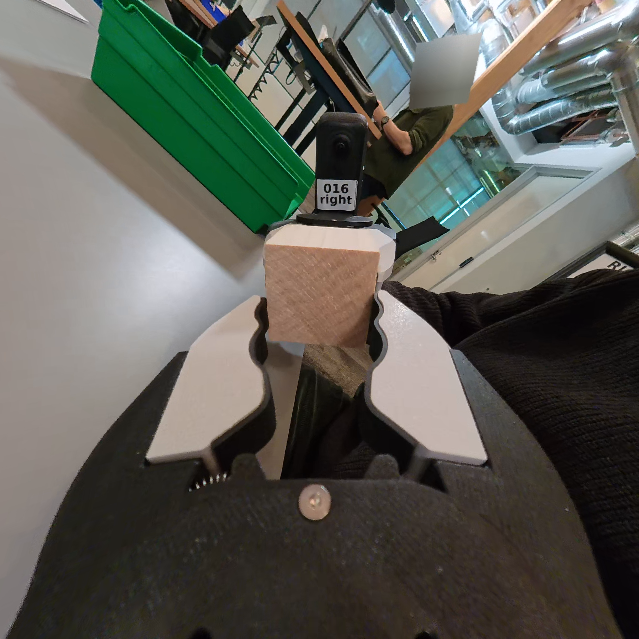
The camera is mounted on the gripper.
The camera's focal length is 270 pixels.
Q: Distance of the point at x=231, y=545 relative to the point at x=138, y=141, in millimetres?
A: They're about 436 mm apart.
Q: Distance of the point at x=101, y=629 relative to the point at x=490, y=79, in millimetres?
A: They're about 3293 mm apart.
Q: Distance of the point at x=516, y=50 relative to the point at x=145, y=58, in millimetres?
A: They're about 3096 mm apart.
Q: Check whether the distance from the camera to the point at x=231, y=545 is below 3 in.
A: yes
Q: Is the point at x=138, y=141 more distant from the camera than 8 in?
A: yes
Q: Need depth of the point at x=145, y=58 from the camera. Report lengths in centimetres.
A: Its depth is about 31 cm.
